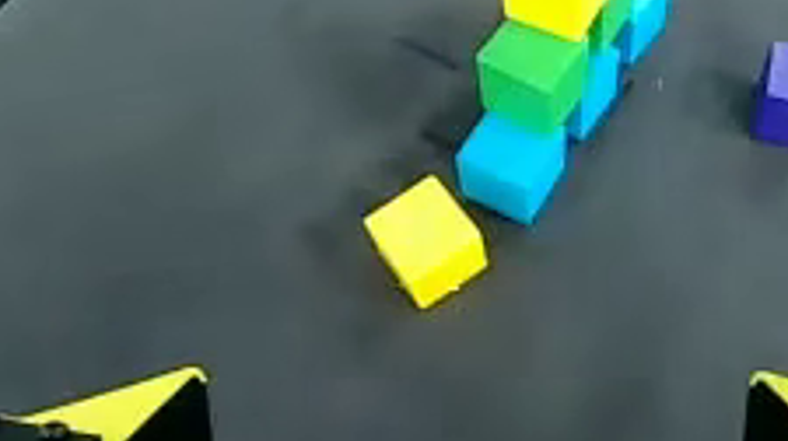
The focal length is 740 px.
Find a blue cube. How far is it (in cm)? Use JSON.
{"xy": [506, 166], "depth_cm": 26.4}
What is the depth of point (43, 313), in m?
0.27
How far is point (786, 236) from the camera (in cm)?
26.8
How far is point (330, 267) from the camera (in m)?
0.28
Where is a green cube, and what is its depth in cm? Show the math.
Position in the image: (530, 71)
Edge pixels: (513, 120), (542, 34)
Apparent size = √((542 - 513)² + (120 - 34)²) = 91 px
Actual size ≈ 3.2 cm
Distance = focal length × actual size / apparent size = 740 × 3.2 / 91 = 26.0 cm
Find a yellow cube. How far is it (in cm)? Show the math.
Position in the image: (422, 236)
Edge pixels: (399, 197), (458, 285)
Apparent size = √((458 - 399)² + (285 - 197)²) = 106 px
Actual size ≈ 3.7 cm
Distance = focal length × actual size / apparent size = 740 × 3.7 / 106 = 25.8 cm
